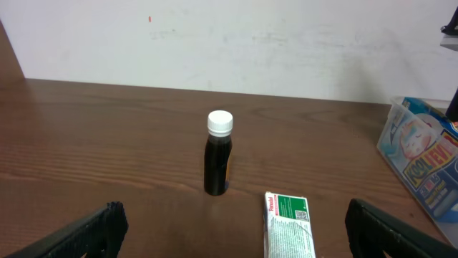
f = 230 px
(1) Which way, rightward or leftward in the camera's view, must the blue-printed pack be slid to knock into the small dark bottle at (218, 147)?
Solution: leftward
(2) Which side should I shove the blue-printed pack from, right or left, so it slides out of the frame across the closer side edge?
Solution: left
